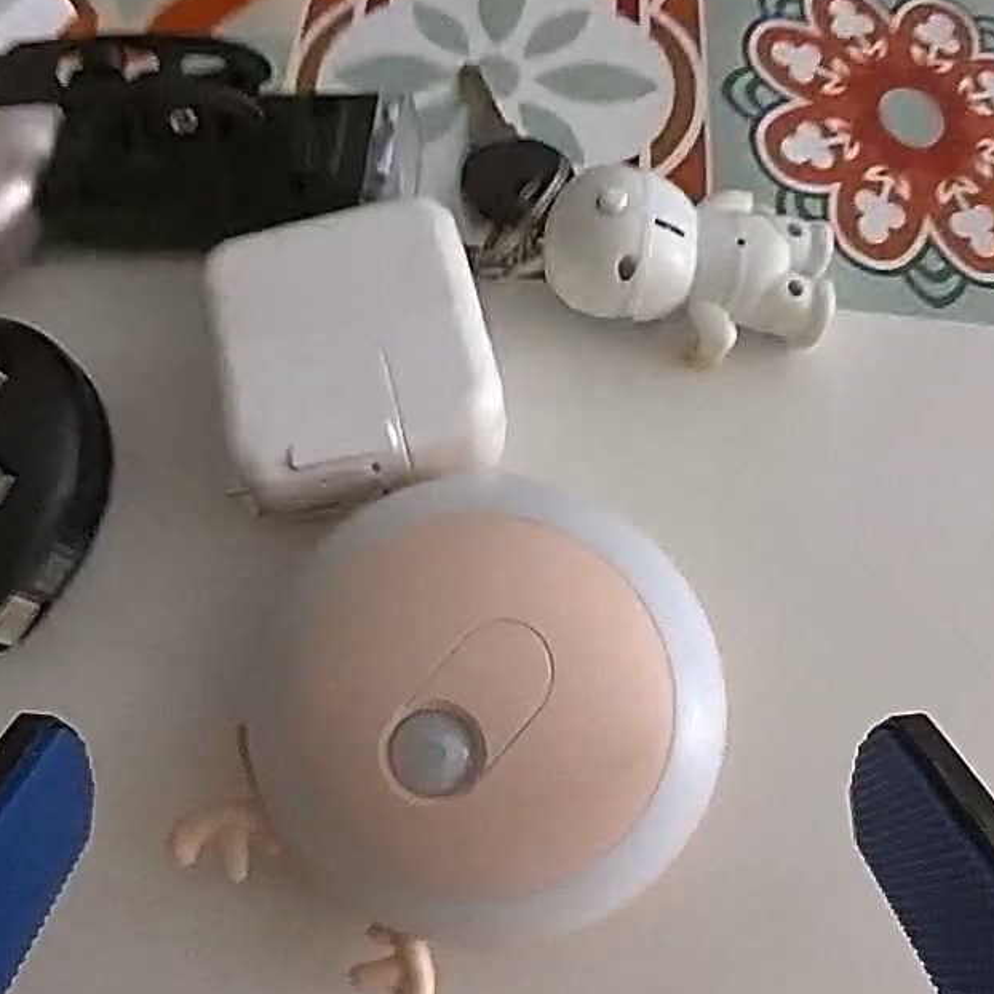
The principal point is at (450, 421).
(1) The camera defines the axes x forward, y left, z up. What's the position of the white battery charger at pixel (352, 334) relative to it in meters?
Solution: [0.153, 0.018, 0.018]
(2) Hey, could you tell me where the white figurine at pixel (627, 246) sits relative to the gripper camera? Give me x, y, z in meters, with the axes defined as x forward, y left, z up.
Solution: [0.156, -0.026, 0.033]
